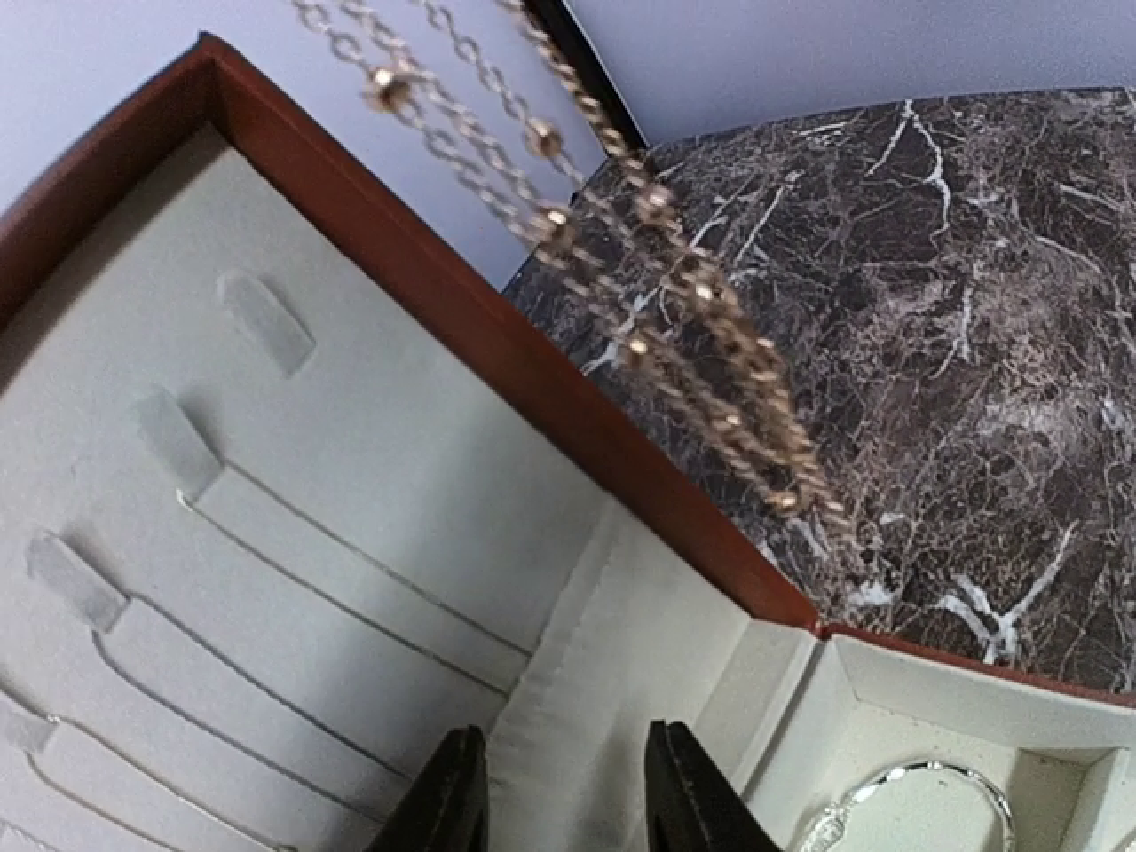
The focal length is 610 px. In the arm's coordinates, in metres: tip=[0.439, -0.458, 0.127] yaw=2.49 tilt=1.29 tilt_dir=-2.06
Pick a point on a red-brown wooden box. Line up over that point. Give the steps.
Red-brown wooden box: pixel (442, 311)
Spot straight below the gripper: (743, 826)
Error right in the image ~ 0.008 m (as if seen from straight overhead; perspective puts the point's pixel left of the landing spot)
Error up in the image ~ 0.054 m
Image right, in the arm's axes = (cos(yaw), sin(yaw)) = (cos(2.49), sin(2.49)) = (-0.795, 0.606)
Image up, in the arm's axes = (-sin(yaw), cos(yaw)) = (-0.606, -0.795)
Move = error right * image right + error up * image up = 0.008 * (-0.795, 0.606) + 0.054 * (-0.606, -0.795) = (-0.039, -0.038) m
Goal = tip + move = (0.439, -0.458) + (-0.039, -0.038) = (0.400, -0.496) m
Length of the move = sqrt((-0.039)**2 + (-0.038)**2) = 0.054 m
Lined up already (within 0.02 m)? 0.054 >= 0.02, so no
